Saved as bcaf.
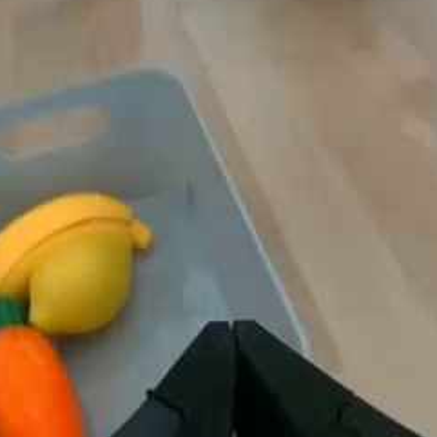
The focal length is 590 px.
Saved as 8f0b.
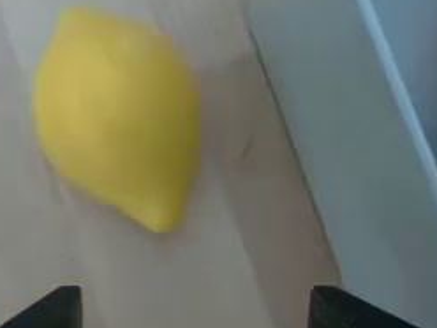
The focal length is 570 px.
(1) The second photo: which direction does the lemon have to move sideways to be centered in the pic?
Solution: right
